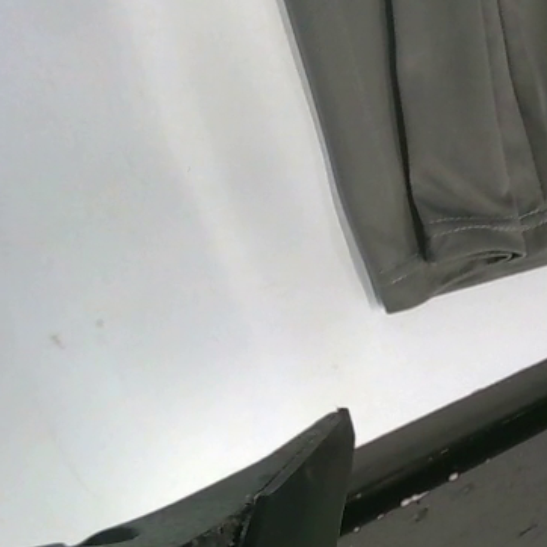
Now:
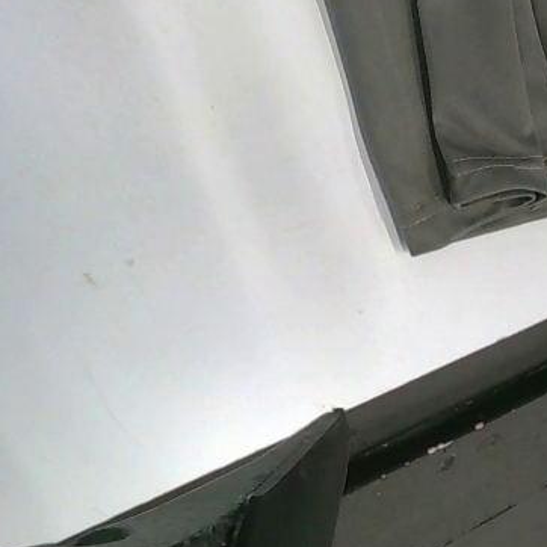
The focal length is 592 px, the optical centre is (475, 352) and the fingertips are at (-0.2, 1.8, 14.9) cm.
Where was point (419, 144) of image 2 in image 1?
[396, 205]
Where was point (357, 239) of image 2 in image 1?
[333, 297]
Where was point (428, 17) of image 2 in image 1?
[406, 82]
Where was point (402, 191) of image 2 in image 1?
[379, 251]
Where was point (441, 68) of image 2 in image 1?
[419, 132]
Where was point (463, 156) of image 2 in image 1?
[439, 217]
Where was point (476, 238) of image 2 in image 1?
[452, 294]
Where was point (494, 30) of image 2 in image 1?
[472, 95]
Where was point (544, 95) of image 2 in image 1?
[521, 157]
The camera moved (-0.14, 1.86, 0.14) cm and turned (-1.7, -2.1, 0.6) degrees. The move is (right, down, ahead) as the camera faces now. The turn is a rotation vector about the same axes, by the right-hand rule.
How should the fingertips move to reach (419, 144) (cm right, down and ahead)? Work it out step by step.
Match in image 1: (396, 205)
Lens distortion: small
With the camera's turn undone = (396, 205) rotated by (1.7, 2.1, -0.6) degrees = (416, 188)
Shift in y = 188 − 144 = 44 px
Pixels from centre = 188 − 352 = -164 px
Depth = (focal length × move down − pixels from centre × move ahead) / shift = (592 × 1.86 − (-164) × 0.14) / 44 = (1101.12 − (-22.96)) / 44 = 1124.08 / 44 = 25.5 cm
Right of the camera = (x − centre x) × depth / focal length = (419 − 475) × 25.5 / 592 = -2.4 cm
Down from the camera = (y − centre y) × depth / focal length = (144 − 352) × 25.5 / 592 = -9.0 cm
From the fingertips = (right, down, depth) − fingertips = (-2.4, -9.0, 25.5) − (-0.2, 1.8, 14.9) = (-2.2, -10.8, 10.6) cm
If I closed now, would that point be between the fingertips? no
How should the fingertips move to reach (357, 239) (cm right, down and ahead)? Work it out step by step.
Match in image 1: (333, 297)
Lens distortion: small
With the camera's turn undone = (333, 297) rotated by (1.7, 2.1, -0.6) degrees = (355, 281)
Shift in y = 281 − 239 = 42 px
Pixels from centre = 281 − 352 = -71 px
Depth = (focal length × move down − pixels from centre × move ahead) / shift = (592 × 1.86 − (-71) × 0.14) / 42 = (1101.12 − (-9.94)) / 42 = 1111.06 / 42 = 26.5 cm
Right of the camera = (x − centre x) × depth / focal length = (357 − 475) × 26.5 / 592 = -5.3 cm
Down from the camera = (y − centre y) × depth / focal length = (239 − 352) × 26.5 / 592 = -5.1 cm
From the fingertips = (right, down, depth) − fingertips = (-5.3, -5.1, 26.5) − (-0.2, 1.8, 14.9) = (-5.1, -6.9, 11.6) cm
If I closed now, would that point be between the fingertips? no
